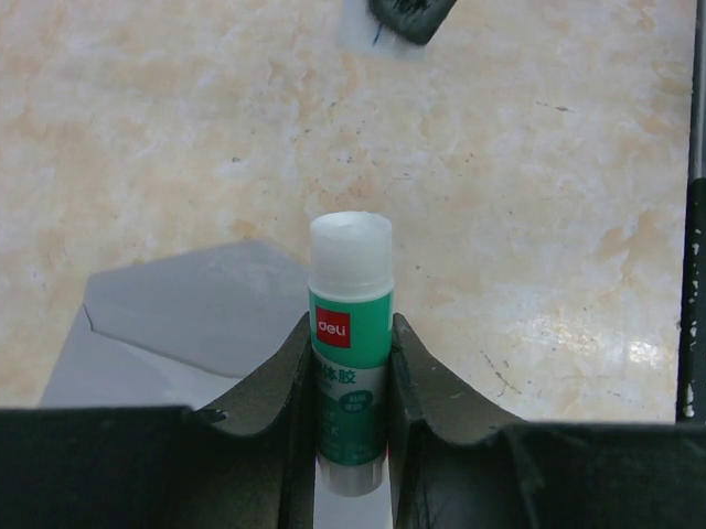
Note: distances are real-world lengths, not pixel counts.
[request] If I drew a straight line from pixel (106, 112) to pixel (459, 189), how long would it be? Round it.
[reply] 0.28 m
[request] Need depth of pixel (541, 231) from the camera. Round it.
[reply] 0.31 m
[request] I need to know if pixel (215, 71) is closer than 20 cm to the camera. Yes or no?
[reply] no
